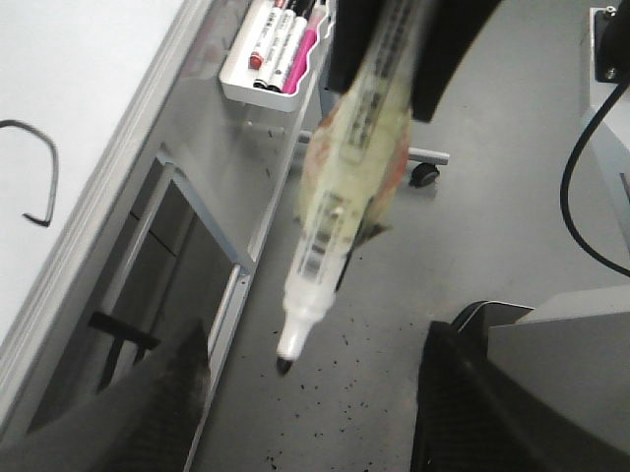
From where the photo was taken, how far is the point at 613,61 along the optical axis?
15.33 inches

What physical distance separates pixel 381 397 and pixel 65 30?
898 millimetres

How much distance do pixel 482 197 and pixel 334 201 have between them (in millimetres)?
1135

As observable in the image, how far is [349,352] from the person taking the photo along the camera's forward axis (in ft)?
3.396

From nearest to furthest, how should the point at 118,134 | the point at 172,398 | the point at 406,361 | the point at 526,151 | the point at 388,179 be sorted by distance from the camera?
the point at 172,398, the point at 388,179, the point at 118,134, the point at 406,361, the point at 526,151

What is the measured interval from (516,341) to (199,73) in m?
0.605

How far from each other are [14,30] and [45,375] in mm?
189

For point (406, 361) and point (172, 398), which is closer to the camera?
point (172, 398)

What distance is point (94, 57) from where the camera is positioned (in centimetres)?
29.4

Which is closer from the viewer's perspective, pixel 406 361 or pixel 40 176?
pixel 40 176

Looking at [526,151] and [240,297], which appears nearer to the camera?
[240,297]

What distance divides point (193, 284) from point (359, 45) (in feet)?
3.521

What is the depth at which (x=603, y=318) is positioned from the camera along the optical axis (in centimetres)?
55.8

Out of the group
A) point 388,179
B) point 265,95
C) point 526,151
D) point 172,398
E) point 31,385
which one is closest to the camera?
point 172,398

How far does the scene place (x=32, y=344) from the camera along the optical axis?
256mm

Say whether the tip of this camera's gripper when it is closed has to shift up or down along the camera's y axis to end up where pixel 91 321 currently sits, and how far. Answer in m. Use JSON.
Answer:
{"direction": "down", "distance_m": 0.044}

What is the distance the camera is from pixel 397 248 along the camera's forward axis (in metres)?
1.135

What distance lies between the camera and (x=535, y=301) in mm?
1059

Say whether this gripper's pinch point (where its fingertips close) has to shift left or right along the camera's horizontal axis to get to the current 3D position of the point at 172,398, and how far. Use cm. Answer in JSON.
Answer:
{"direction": "left", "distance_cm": 2.5}

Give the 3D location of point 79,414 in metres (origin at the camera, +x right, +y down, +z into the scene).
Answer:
(-0.035, 0.030, 0.073)

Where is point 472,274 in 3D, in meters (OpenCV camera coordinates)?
(0.352, 0.132, 1.095)

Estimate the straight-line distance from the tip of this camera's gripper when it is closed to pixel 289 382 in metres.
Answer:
0.954

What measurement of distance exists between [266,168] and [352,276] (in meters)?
0.480

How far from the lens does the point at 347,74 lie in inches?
4.43

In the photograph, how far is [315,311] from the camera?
0.124m

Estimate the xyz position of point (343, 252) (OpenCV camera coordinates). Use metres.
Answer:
(0.007, 0.009, 0.120)

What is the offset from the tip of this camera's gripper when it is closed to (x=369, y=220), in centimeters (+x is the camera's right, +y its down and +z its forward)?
(1.4, -3.2, 0.8)
